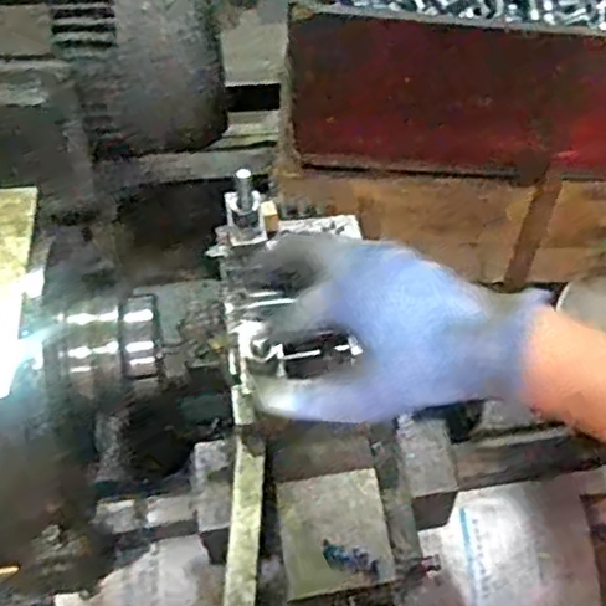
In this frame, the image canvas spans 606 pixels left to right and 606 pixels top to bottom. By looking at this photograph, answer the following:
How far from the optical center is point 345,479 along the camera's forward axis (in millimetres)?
503

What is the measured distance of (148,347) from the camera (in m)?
0.47

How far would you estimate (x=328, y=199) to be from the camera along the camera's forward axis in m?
0.71

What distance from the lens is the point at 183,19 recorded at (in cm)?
67.4

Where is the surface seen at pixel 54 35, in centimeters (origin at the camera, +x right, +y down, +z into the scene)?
(-21.3, -23.2, 65.6)

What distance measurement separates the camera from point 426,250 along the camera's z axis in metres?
0.76

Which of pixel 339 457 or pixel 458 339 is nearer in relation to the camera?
pixel 458 339

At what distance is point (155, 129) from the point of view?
0.71 metres

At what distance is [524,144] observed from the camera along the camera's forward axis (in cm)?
66.2

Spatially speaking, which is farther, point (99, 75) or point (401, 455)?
point (99, 75)

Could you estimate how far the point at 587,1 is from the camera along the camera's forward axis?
689 millimetres

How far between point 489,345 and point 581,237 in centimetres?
47.6

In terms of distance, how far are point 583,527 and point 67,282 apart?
1.664 ft

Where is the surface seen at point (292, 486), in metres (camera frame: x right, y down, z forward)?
(-0.005, 0.120, 0.502)

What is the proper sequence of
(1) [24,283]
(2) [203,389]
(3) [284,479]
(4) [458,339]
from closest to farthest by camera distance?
(4) [458,339] → (1) [24,283] → (3) [284,479] → (2) [203,389]

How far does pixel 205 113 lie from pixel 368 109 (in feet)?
0.54

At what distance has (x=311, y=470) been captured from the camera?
1.682 ft

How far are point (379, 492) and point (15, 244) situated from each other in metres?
0.28

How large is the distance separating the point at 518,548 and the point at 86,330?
15.22 inches

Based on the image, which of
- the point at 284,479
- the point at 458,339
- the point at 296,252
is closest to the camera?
the point at 458,339

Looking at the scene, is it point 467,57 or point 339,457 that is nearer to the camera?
point 339,457

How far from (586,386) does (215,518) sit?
284 mm

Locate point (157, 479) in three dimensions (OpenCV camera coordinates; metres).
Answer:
(-0.101, 0.125, 0.549)
